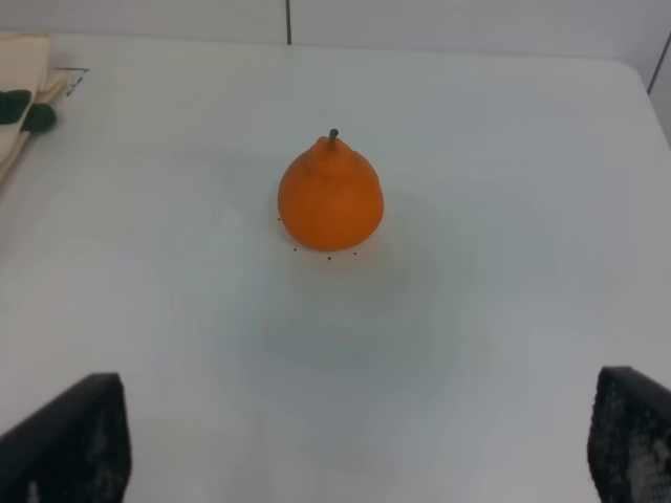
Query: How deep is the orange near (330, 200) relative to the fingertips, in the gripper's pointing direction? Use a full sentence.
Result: The approach depth from the fingertips to the orange near (330, 200) is about 12.7 inches.
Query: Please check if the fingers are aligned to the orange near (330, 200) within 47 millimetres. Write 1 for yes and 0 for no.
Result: 0
